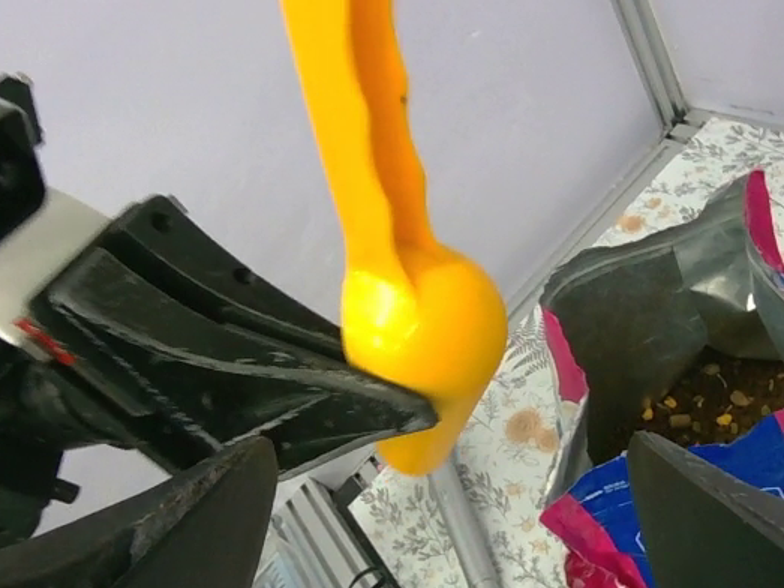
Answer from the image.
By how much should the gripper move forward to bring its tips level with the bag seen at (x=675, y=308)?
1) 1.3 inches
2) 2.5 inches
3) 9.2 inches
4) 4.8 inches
3
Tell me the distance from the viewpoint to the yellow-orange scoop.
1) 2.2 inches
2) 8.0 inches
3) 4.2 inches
2
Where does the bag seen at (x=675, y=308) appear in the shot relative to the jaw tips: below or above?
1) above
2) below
1
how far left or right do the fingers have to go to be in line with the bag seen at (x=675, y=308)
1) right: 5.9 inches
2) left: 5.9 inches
1
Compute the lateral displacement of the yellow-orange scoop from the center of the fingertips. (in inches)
left: 0.4 inches
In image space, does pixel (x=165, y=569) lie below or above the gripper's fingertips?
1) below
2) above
1
